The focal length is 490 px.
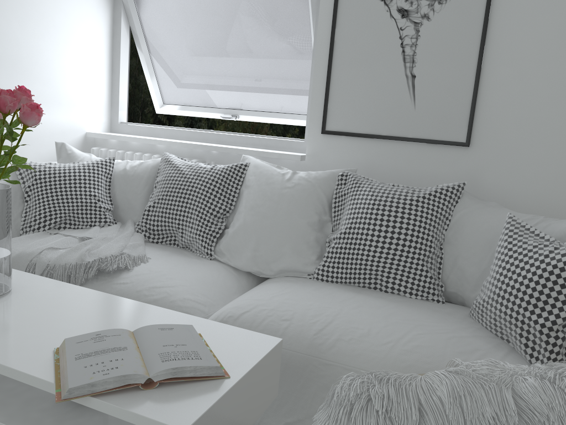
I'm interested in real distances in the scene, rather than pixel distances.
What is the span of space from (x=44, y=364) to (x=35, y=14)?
2.21 metres

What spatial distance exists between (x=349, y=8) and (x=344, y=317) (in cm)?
155

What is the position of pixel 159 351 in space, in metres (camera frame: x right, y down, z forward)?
(-0.27, 0.30, 1.07)

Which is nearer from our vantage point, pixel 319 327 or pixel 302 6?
pixel 319 327

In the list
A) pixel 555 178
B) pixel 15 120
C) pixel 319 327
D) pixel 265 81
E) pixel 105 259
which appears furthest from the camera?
pixel 265 81

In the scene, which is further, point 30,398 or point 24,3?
point 24,3

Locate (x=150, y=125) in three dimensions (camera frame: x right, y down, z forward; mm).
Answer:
(-845, -552, 3128)

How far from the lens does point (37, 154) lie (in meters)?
2.73

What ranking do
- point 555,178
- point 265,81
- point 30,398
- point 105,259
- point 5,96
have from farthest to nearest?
point 265,81
point 555,178
point 105,259
point 5,96
point 30,398

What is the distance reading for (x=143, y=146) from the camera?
2972mm

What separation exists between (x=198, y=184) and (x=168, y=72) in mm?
1359

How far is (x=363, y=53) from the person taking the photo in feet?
7.84

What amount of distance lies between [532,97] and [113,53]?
245 cm

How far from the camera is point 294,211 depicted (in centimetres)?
208

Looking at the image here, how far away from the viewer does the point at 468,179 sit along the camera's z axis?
2.29 meters

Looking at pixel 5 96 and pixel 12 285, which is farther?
pixel 12 285

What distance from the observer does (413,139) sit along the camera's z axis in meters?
2.35

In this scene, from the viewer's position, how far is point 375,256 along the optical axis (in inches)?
73.4

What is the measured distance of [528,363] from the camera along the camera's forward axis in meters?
1.45

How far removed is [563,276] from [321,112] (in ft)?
4.77

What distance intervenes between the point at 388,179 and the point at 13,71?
6.55ft

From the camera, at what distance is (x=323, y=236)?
2.07m

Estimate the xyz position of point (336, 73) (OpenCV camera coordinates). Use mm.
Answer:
(270, -696, 2455)
